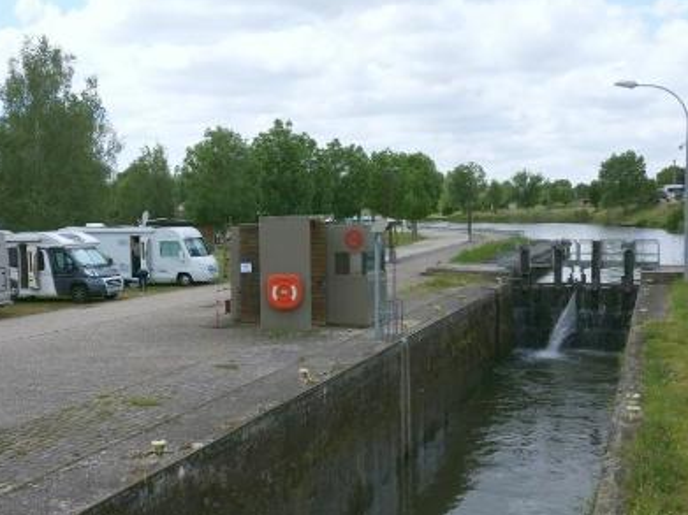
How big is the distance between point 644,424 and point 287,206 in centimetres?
4532

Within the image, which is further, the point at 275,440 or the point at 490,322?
the point at 490,322

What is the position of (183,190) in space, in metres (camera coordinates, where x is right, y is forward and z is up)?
(-10.10, 58.79, 4.23)

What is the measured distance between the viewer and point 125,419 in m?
10.8

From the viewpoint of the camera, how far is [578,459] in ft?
54.2

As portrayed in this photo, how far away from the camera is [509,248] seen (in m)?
52.5

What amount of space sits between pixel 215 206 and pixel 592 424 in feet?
119

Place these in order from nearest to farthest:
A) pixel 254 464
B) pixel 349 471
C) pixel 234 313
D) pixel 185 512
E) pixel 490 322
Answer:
pixel 185 512, pixel 254 464, pixel 349 471, pixel 234 313, pixel 490 322

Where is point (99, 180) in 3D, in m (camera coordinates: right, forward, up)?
(-11.87, 44.89, 3.77)

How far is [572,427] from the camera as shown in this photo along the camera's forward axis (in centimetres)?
1889

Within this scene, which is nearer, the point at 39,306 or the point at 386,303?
the point at 386,303

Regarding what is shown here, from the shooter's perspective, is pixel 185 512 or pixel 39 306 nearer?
pixel 185 512

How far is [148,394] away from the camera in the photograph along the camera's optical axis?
12.4 metres

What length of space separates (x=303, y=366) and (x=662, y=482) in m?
6.31

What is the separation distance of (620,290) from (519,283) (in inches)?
134

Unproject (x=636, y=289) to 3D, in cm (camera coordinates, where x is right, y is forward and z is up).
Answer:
(925, 3095, -102)

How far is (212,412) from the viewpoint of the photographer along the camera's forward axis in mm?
11009

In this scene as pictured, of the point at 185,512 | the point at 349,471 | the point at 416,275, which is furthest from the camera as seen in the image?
the point at 416,275

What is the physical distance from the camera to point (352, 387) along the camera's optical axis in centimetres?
1408

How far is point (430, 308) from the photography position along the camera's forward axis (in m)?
23.5

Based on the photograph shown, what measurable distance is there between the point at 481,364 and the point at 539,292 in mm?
7731

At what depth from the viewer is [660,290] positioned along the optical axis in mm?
29999

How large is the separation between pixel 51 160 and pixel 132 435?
3566 cm
